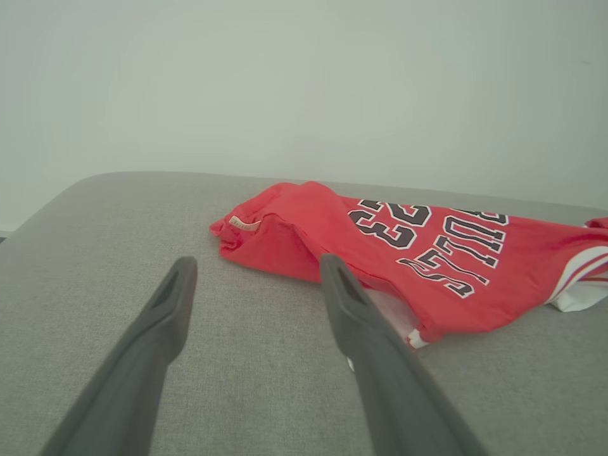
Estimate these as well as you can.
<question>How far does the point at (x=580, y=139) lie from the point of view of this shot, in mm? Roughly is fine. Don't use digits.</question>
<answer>Seven hundred sixty-four millimetres.</answer>
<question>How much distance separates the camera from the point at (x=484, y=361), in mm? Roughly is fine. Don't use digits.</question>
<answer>Two hundred seventy-six millimetres.</answer>
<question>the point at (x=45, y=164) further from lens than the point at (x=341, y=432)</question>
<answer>Yes.</answer>
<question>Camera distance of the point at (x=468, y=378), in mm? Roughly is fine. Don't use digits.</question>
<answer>Two hundred sixty-one millimetres.</answer>
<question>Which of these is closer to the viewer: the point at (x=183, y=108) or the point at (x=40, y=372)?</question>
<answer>The point at (x=40, y=372).</answer>
